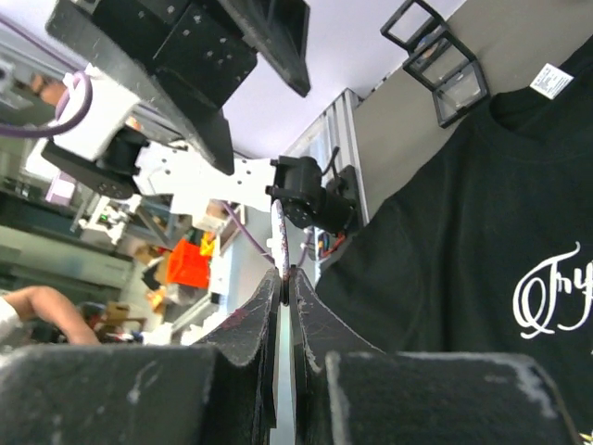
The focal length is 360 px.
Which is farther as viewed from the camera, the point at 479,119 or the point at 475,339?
the point at 479,119

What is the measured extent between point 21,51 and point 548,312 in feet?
2.92

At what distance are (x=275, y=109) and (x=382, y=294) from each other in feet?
1.63

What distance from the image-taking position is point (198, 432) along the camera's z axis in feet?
0.10

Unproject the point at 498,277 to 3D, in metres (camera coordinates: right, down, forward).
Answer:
(0.200, 0.052, 0.358)

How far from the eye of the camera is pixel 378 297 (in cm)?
47.9

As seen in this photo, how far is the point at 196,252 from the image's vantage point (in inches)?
120.70

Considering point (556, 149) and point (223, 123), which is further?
point (556, 149)

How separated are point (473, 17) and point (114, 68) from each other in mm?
526

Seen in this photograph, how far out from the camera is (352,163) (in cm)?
64.3

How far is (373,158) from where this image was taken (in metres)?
0.60

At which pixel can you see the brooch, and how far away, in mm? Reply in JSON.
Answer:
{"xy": [282, 236], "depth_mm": 132}

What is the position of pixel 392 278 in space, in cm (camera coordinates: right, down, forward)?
(12.5, 6.9, 47.3)

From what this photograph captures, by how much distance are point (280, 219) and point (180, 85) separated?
0.12 metres

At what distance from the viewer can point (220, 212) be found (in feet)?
3.57

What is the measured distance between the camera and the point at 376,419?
1.19 inches

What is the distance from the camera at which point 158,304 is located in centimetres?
360.3
